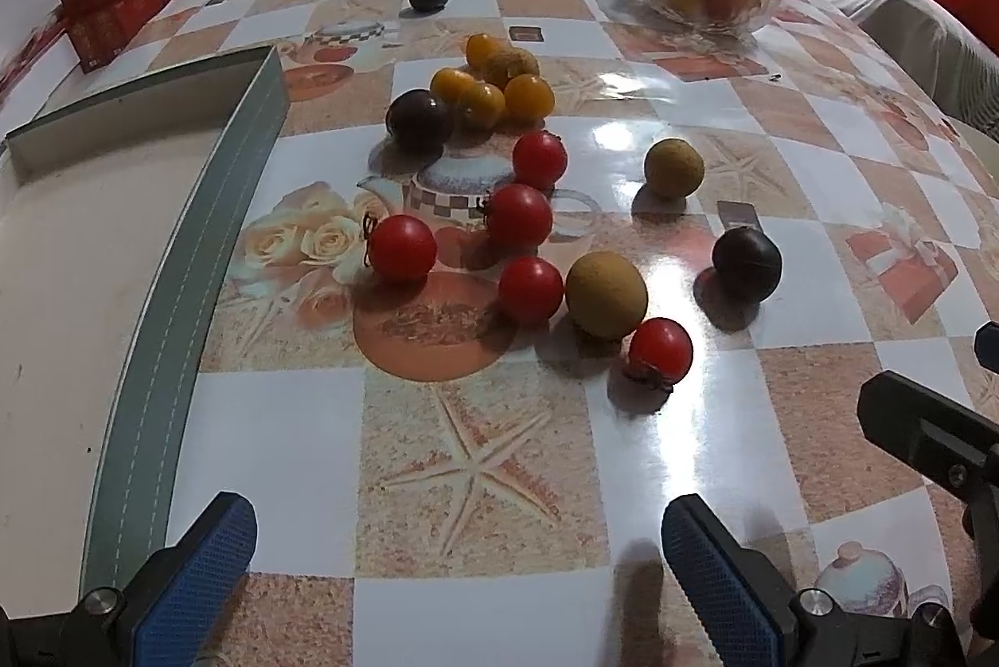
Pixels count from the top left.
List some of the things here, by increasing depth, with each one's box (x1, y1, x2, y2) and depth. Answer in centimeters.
- red cherry tomato: [626, 318, 693, 387], 13.2 cm
- brown round fruit: [565, 251, 648, 341], 13.6 cm
- red cherry tomato: [498, 256, 564, 326], 14.3 cm
- black round fruit: [712, 226, 782, 303], 14.4 cm
- red cherry tomato: [367, 214, 437, 282], 15.0 cm
- red cherry tomato: [486, 183, 553, 249], 15.5 cm
- brown round fruit: [644, 138, 705, 200], 16.5 cm
- red cherry tomato: [513, 131, 568, 191], 17.0 cm
- black round fruit: [385, 89, 454, 155], 17.8 cm

